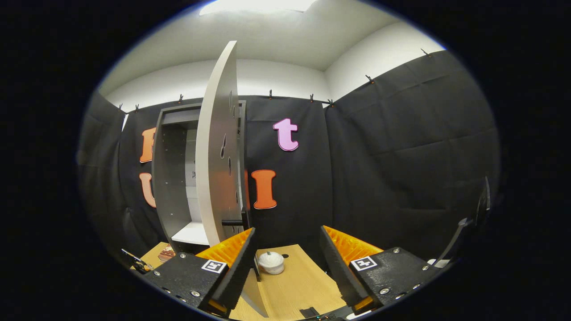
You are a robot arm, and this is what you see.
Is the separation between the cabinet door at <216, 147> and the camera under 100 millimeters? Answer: no
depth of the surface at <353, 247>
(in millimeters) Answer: Somewhere near 90 millimeters.
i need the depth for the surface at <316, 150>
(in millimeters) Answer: 1070 millimeters.
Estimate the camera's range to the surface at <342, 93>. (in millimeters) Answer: 1441 millimeters, roughly.
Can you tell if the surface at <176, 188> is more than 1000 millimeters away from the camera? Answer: no
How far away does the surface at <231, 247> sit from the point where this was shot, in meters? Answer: The camera is 0.100 meters from the surface at <231, 247>.
